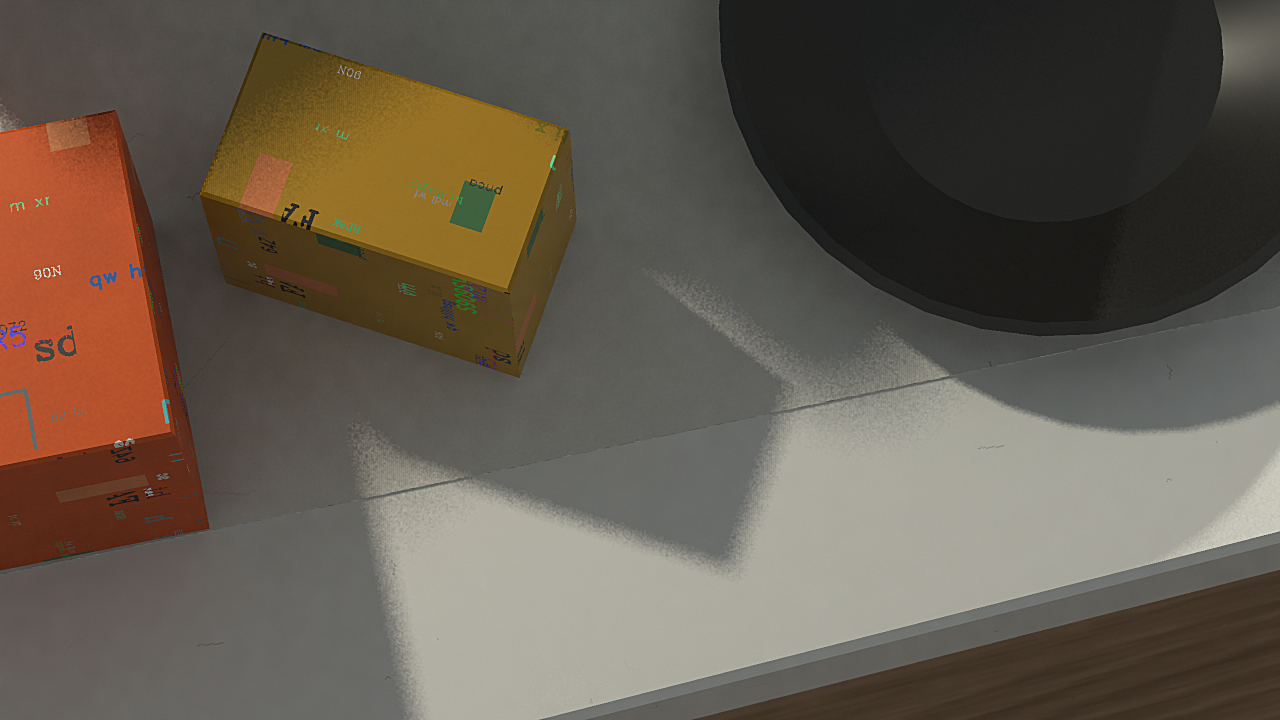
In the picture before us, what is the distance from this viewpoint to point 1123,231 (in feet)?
3.418

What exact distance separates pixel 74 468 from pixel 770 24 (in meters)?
0.185

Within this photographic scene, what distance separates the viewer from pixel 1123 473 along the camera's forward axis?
3.395ft

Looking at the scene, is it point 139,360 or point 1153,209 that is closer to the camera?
point 139,360

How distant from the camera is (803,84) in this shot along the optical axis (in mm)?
1047

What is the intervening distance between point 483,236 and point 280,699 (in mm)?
111

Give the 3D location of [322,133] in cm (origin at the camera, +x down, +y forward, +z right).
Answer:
(-4.6, 99.5, -6.5)

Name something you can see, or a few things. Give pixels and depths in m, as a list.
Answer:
- box (391,204): 0.991 m

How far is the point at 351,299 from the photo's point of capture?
1027 millimetres

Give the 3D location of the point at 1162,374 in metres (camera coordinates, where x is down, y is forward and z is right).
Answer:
(0.003, 1.041, 0.111)

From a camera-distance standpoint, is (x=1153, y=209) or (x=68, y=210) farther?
(x=1153, y=209)

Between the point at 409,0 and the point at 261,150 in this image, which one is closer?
the point at 261,150

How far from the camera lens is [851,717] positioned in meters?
1.800

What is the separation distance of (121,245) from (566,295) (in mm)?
113

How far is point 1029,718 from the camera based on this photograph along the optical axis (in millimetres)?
1799

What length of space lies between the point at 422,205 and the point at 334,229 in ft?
0.061

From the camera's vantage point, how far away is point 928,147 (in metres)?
1.052

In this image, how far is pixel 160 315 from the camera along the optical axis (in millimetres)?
1002
